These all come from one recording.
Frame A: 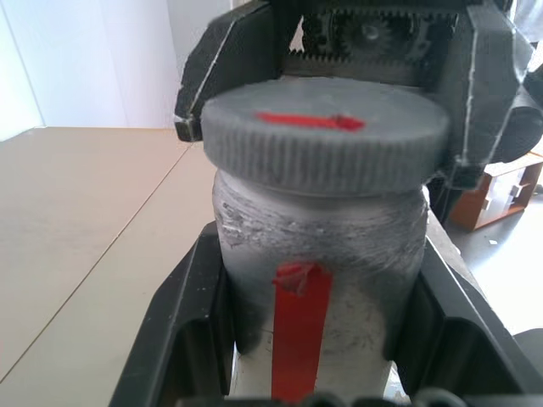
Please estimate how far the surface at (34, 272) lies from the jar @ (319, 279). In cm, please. 37.4 cm
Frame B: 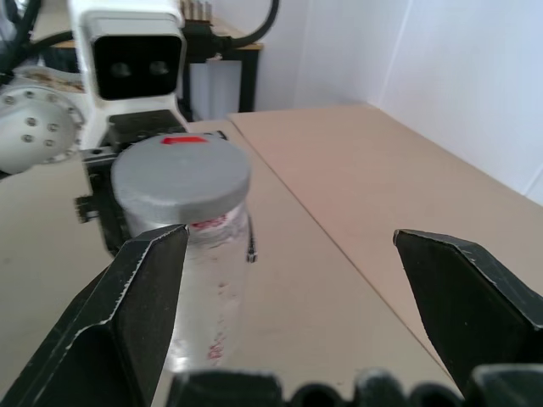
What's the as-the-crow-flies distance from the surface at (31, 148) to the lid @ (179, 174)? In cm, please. 16.2 cm
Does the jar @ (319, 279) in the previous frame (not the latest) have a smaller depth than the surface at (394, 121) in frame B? yep
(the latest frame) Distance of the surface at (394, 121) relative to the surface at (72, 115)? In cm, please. 74.6 cm
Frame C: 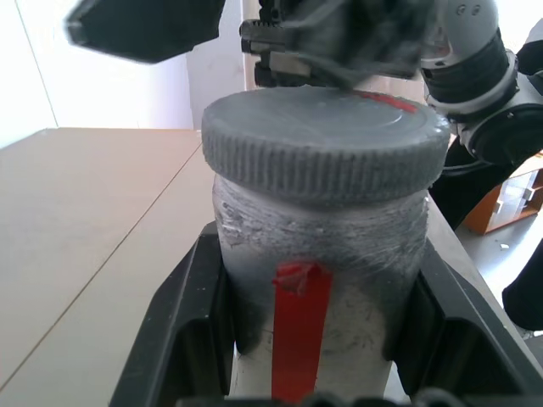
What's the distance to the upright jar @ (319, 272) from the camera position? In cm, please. 5.8 cm
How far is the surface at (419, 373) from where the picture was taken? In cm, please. 6.7 cm
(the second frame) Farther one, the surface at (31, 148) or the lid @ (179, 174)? the surface at (31, 148)
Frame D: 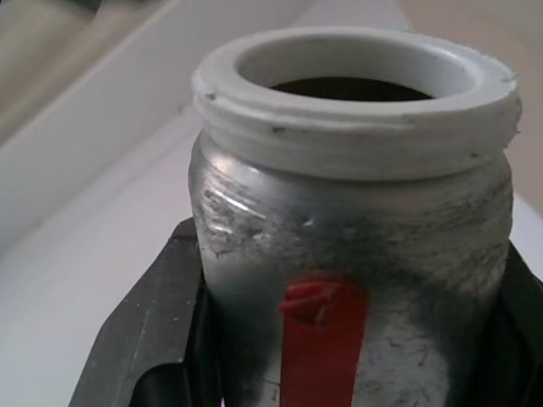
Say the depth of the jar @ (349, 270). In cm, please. 5.7 cm
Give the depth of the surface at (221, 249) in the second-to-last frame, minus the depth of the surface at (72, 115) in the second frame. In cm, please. -15.8 cm
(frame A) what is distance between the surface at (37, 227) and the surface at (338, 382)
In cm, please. 44.3 cm
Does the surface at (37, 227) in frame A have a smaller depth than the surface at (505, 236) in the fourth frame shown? nope
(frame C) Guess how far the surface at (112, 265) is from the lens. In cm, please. 34.5 cm
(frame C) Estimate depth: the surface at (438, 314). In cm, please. 6.0 cm
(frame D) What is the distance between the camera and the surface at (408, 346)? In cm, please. 6.2 cm
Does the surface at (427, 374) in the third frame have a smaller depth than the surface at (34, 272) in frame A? yep
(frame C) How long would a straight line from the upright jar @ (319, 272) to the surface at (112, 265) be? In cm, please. 34.0 cm
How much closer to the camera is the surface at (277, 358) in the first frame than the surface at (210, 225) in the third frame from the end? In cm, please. 5.7 cm
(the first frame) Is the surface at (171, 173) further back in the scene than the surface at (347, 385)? yep
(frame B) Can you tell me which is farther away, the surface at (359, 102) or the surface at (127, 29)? the surface at (359, 102)
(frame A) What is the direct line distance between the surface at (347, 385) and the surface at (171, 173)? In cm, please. 50.2 cm
